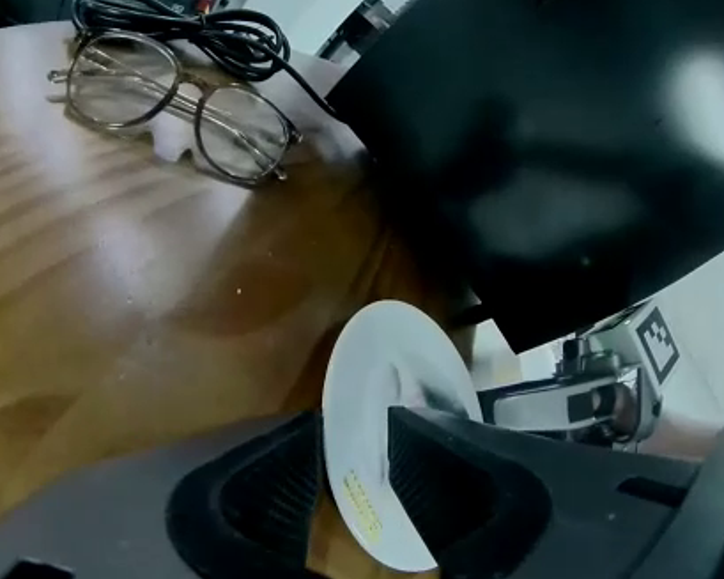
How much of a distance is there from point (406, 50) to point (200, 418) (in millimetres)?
294

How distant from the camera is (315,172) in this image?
200mm

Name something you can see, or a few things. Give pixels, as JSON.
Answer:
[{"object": "coiled black cable", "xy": [184, 23]}]

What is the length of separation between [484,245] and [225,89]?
266 mm

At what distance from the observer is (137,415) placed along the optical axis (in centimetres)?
6.5

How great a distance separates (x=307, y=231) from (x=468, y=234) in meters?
0.169

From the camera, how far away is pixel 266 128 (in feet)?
0.573

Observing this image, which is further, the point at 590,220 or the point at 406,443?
the point at 590,220

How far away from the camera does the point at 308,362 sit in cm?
12.4

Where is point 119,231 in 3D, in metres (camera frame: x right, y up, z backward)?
(-0.093, 0.022, -0.080)

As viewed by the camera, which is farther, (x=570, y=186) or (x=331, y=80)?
(x=331, y=80)

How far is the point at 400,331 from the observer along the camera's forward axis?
0.561 ft

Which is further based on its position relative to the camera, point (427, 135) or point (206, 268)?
point (427, 135)

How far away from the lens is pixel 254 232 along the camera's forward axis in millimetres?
131

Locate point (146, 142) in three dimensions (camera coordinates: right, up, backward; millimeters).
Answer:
(-106, 72, -99)

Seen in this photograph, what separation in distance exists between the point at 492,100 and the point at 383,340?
8.62 inches

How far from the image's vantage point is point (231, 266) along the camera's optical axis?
113 mm

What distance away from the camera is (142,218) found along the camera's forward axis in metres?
0.088
